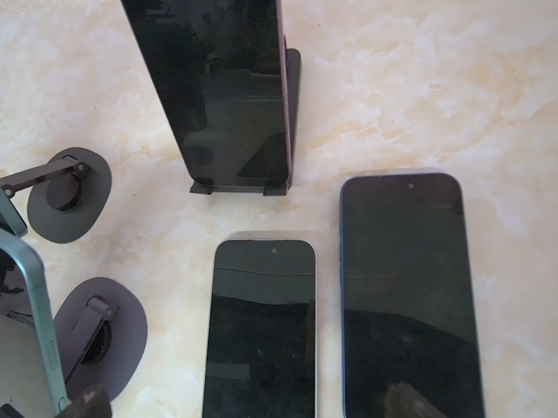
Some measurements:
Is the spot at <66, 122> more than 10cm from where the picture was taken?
Yes
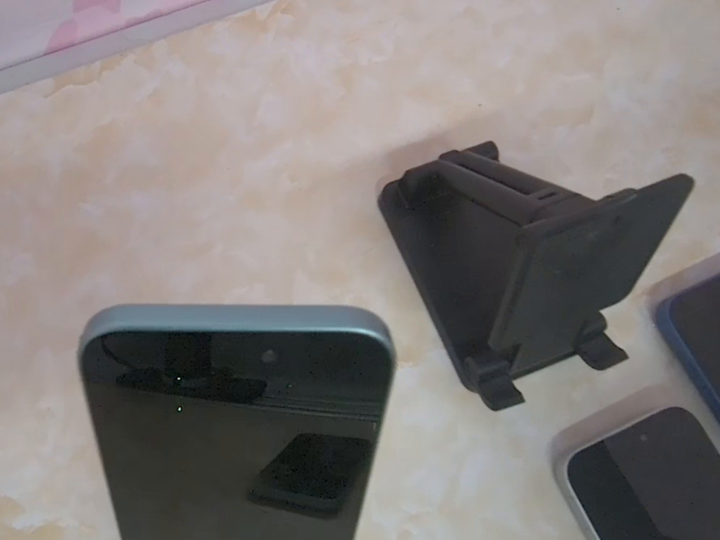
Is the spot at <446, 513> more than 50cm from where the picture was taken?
No
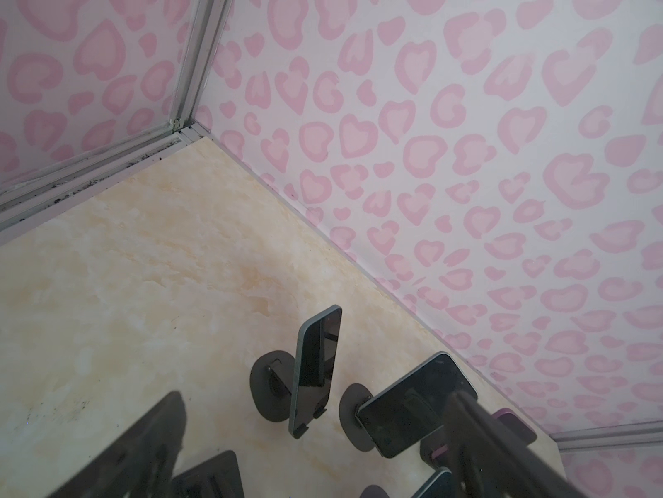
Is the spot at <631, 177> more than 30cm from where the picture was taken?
Yes
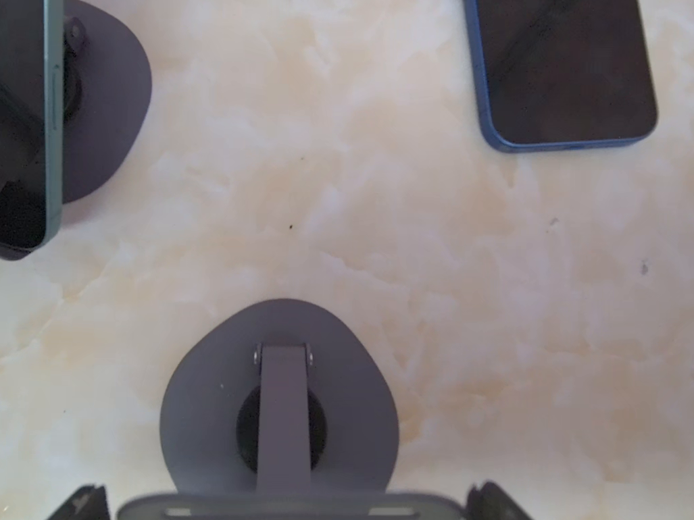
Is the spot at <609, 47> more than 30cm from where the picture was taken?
No
